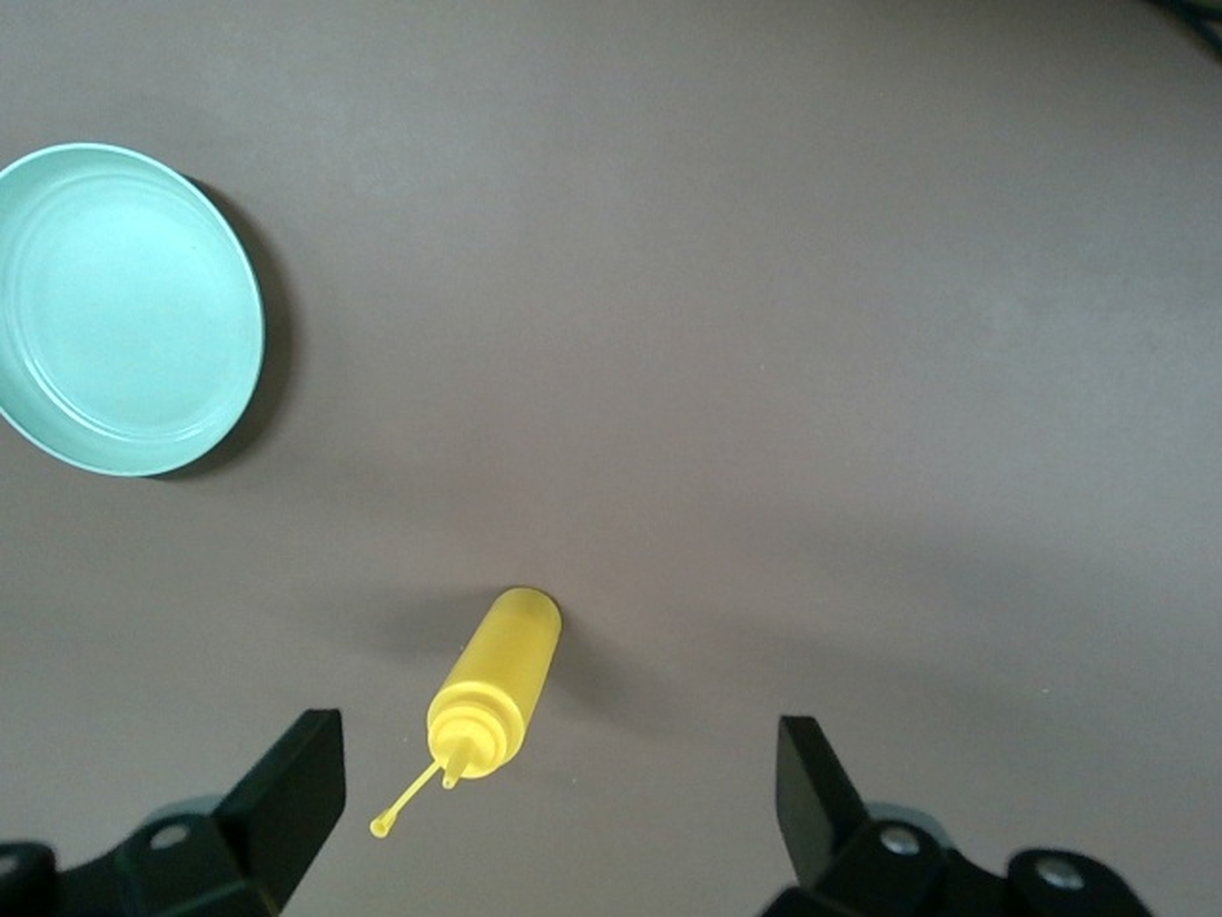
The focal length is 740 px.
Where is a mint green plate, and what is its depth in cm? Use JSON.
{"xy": [128, 291], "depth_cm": 46.5}
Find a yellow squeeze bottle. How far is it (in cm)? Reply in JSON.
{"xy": [482, 711], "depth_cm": 34.3}
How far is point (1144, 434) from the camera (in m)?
0.433
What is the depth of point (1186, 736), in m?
0.463
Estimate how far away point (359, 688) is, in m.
0.510
